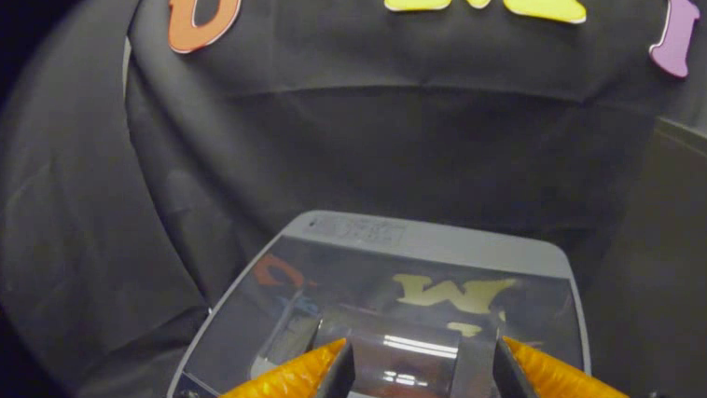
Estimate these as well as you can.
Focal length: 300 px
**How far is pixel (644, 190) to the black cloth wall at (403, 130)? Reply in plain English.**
The direct distance between pixel (644, 190) and the black cloth wall at (403, 130) works out to 34.7 centimetres.

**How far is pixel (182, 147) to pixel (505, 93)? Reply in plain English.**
The direct distance between pixel (182, 147) and pixel (505, 93) works out to 52.2 centimetres.

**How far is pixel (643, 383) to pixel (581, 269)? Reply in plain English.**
The direct distance between pixel (643, 383) and pixel (581, 269) works out to 48.5 centimetres.

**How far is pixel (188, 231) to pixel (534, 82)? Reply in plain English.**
The direct distance between pixel (188, 231) and pixel (534, 82) works out to 72.7 centimetres.

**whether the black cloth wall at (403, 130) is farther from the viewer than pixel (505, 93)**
Yes

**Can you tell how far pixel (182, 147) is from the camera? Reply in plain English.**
Pixel (182, 147) lies at roughly 48.1 centimetres from the camera.

